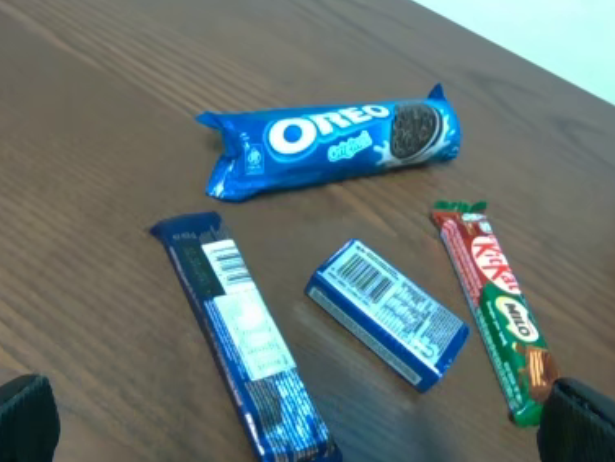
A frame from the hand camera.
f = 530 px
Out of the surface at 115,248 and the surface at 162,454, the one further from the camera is the surface at 115,248.
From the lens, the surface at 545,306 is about three hundred twenty-seven millimetres away.
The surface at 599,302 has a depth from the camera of three hundred forty-four millimetres.
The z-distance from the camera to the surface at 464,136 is four hundred twenty-six millimetres.
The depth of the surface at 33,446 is ninety millimetres.
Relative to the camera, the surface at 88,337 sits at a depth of two hundred twenty-seven millimetres.
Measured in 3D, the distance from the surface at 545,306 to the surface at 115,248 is two hundred fifty-three millimetres.
